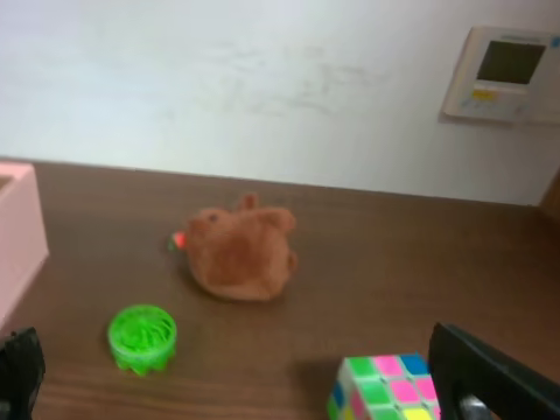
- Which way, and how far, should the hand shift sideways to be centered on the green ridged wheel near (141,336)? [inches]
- Close to 2.6in left.
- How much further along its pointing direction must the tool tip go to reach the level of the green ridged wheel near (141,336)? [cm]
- Looks like 15.5cm.
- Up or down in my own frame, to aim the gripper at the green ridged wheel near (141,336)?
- Move down.
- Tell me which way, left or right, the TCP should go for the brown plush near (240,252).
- My answer: right.
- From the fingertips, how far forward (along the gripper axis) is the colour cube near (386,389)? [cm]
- About 9.5cm, forward only.
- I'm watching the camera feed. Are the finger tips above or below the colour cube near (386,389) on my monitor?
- In the picture, the finger tips are above the colour cube near (386,389).
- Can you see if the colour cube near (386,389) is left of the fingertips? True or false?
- False
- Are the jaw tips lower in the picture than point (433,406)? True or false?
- False.
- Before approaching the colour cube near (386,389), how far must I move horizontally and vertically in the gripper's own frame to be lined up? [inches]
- Move the gripper 3.9in right and 5.1in down.
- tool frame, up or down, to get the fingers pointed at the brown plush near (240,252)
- You'd move down.
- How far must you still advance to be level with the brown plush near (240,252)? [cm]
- Something like 22.6cm.
